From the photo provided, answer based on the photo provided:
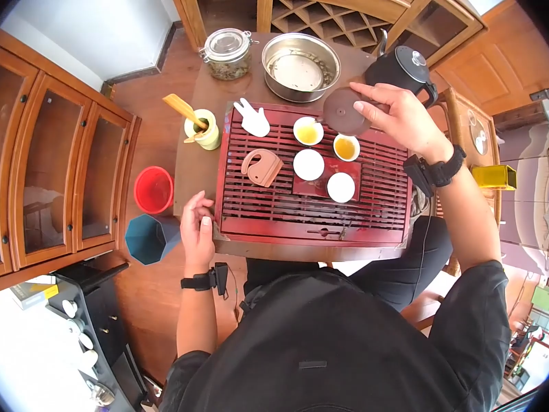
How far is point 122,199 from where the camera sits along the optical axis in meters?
0.99

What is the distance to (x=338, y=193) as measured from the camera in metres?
0.36

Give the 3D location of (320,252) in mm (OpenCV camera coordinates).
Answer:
(103, 102, 455)

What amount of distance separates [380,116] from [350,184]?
0.15 meters

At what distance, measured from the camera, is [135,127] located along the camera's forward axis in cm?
99.0

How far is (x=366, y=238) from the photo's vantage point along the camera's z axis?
0.42 metres

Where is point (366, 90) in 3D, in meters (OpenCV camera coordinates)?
(0.132, -0.165, 0.249)

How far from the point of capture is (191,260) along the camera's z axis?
0.38 metres

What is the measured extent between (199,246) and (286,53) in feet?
1.58

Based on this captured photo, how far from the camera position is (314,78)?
1.386ft

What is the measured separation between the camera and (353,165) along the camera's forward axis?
40.3 centimetres

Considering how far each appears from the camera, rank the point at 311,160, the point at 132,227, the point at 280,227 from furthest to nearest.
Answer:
1. the point at 132,227
2. the point at 280,227
3. the point at 311,160

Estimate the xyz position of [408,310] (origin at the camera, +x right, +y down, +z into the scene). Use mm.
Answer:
(1052, 798, 1249)

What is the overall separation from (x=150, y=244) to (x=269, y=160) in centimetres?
85.3

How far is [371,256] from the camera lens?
0.47 m

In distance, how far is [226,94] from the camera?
440 mm

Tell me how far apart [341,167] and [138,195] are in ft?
3.03

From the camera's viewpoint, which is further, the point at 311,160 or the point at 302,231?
the point at 302,231

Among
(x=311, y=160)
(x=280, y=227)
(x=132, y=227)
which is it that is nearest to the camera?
(x=311, y=160)

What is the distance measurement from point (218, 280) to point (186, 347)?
0.17 metres

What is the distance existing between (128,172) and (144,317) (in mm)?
932

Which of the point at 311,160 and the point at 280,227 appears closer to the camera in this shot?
the point at 311,160
